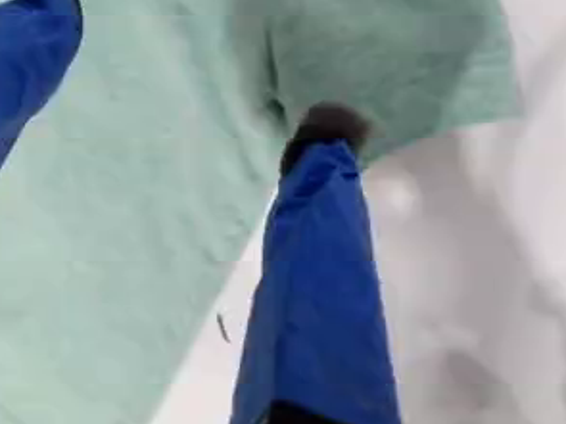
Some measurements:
pixel (511, 273) distance to camera (inches) = 11.5
pixel (442, 288) camera distance (inches) = 11.9
depth reading for pixel (522, 382) (inches) = 11.9
pixel (522, 382) distance from pixel (442, 288) (inches) = 1.6
pixel (442, 240) camera distance (inches) = 11.7
measured distance pixel (484, 261) to pixel (442, 240) (inches) = 0.6
viewer distance to pixel (565, 300) (inches) = 11.3
